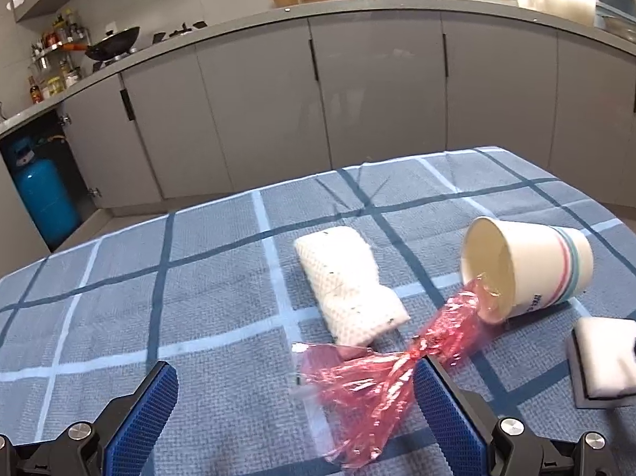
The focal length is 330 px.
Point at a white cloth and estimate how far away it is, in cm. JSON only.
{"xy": [357, 306], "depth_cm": 19.6}
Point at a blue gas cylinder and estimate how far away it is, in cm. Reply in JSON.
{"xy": [43, 192], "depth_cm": 128.3}
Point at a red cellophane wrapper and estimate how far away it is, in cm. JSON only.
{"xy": [363, 389], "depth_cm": 14.4}
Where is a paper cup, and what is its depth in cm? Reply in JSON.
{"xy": [537, 265], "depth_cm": 15.6}
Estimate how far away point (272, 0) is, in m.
1.195
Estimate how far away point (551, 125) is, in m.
0.816
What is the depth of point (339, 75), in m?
0.950
